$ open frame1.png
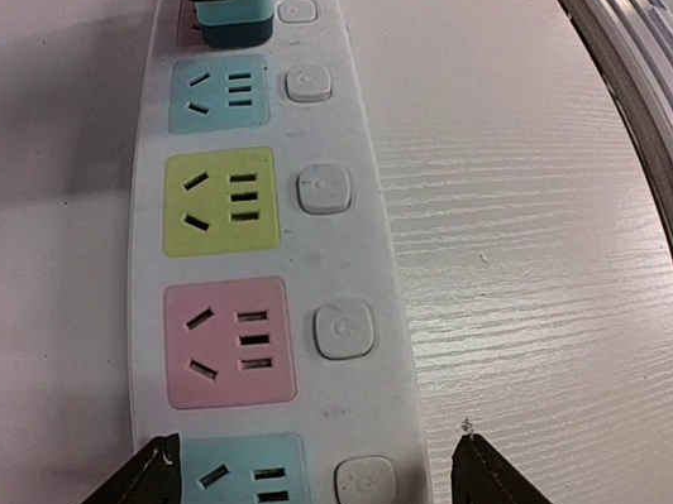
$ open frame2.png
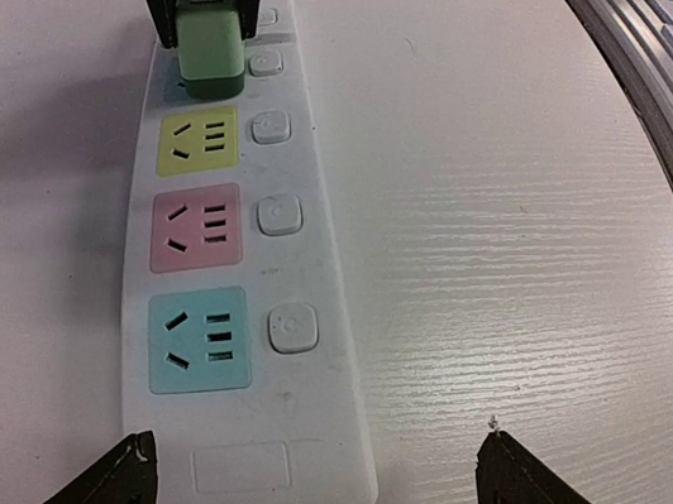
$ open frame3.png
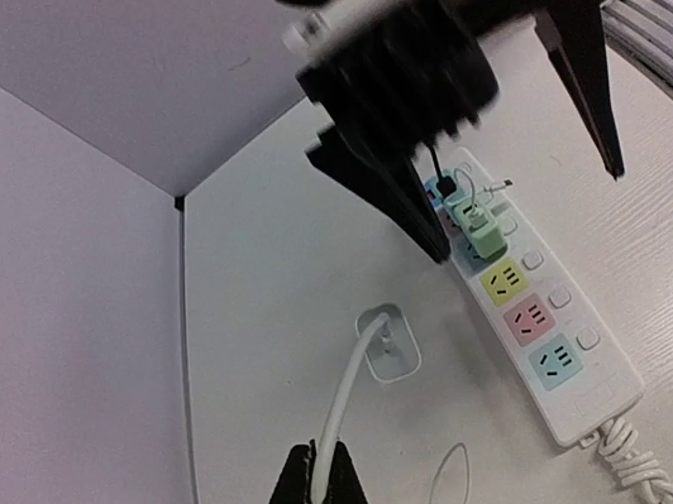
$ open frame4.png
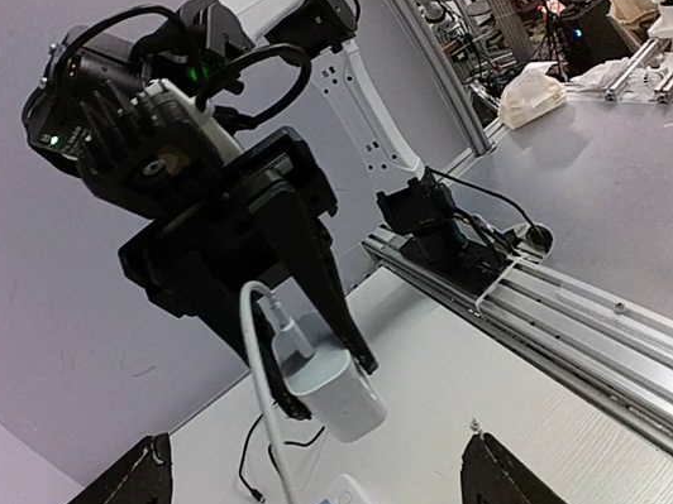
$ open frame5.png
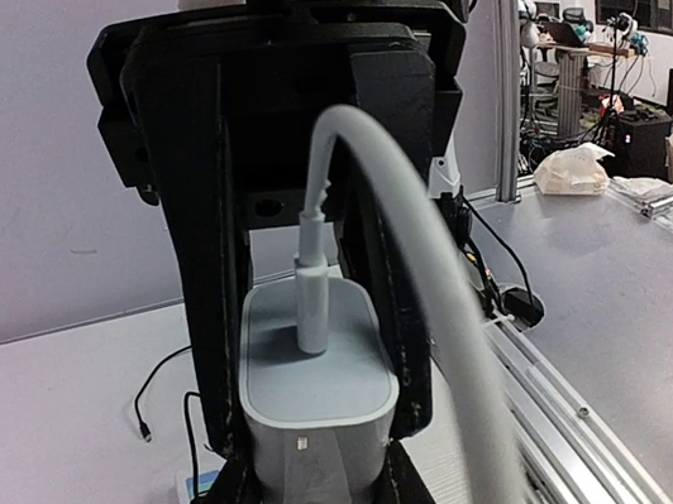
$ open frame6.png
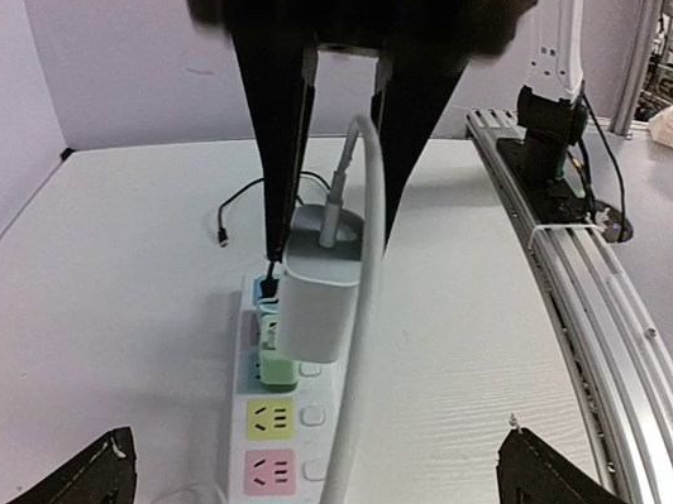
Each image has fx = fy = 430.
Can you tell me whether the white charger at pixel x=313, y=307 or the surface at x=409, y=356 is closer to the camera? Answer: Comparing how far the white charger at pixel x=313, y=307 and the surface at x=409, y=356 are from the camera, the nearer is the white charger at pixel x=313, y=307.
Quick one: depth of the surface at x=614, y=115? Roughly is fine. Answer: Relative to the camera, the surface at x=614, y=115 sits at a depth of 66 centimeters.
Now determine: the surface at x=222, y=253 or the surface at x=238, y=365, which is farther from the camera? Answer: For the surface at x=222, y=253 versus the surface at x=238, y=365, the deeper object is the surface at x=222, y=253.
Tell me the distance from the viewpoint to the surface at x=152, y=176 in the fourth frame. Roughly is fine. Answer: Relative to the camera, the surface at x=152, y=176 in the fourth frame sits at a depth of 12 centimeters.
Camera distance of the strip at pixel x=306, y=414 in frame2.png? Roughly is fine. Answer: The distance between the camera and the strip at pixel x=306, y=414 in frame2.png comes out to 12 centimeters.
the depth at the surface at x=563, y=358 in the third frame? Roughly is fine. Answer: The surface at x=563, y=358 in the third frame is at a depth of 29 centimeters.
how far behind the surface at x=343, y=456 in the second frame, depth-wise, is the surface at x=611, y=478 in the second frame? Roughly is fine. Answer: The additional distance from the camera to the surface at x=611, y=478 in the second frame, beyond the surface at x=343, y=456 in the second frame, is 2 centimeters.
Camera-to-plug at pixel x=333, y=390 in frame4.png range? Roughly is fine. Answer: The plug at pixel x=333, y=390 in frame4.png is at a depth of 15 centimeters.
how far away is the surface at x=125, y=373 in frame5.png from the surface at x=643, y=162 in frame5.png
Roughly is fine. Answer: A string stretched from the surface at x=643, y=162 in frame5.png to the surface at x=125, y=373 in frame5.png would measure 290 centimeters.
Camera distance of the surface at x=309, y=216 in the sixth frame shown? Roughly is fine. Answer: The camera is separated from the surface at x=309, y=216 in the sixth frame shown by 15 centimeters.
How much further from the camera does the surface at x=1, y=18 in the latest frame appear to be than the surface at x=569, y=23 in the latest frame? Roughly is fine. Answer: The front-to-back separation from the surface at x=569, y=23 in the latest frame back to the surface at x=1, y=18 in the latest frame is 11 centimeters.
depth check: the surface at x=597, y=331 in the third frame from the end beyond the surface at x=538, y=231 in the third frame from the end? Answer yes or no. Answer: No.
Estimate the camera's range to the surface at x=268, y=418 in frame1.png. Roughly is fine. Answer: The distance between the camera and the surface at x=268, y=418 in frame1.png comes out to 10 centimeters.
